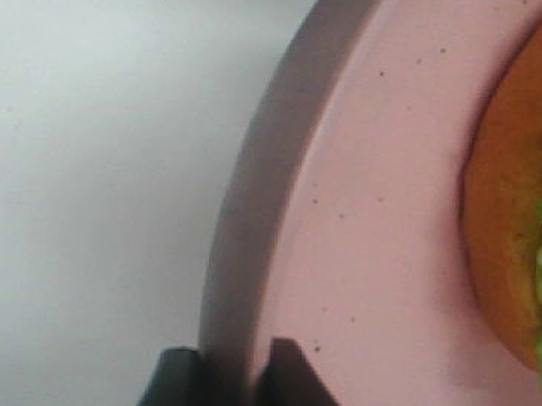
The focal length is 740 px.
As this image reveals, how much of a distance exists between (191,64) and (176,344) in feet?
0.340

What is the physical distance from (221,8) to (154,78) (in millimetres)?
38

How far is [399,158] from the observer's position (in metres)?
0.152

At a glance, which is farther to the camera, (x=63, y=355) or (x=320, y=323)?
(x=63, y=355)

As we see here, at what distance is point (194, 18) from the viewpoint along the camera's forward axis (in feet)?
0.855

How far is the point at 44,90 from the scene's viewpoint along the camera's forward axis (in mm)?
229

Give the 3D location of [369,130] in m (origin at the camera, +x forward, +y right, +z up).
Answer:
(0.143, 0.019, 0.014)

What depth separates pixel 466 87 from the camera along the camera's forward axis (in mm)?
161

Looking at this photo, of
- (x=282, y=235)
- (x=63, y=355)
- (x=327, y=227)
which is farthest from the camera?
(x=63, y=355)

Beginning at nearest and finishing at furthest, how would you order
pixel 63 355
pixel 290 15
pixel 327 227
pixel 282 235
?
pixel 282 235
pixel 327 227
pixel 63 355
pixel 290 15

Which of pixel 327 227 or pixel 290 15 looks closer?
pixel 327 227

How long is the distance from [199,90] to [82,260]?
7.3 centimetres

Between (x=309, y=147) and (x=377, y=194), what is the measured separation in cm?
5.5

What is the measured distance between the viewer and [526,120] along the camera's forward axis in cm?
16.0

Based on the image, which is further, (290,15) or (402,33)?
(290,15)

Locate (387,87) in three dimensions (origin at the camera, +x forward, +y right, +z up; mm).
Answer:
(144, 22, 22)

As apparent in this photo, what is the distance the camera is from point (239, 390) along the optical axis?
100 mm

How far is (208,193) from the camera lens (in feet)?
0.907

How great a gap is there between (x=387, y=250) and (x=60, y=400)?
0.147 metres

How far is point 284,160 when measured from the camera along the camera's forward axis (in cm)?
10.1

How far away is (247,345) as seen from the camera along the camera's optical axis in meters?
0.100

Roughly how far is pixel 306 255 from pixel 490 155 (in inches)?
2.04

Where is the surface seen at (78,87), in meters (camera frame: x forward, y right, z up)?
(0.236, -0.062, 0.037)
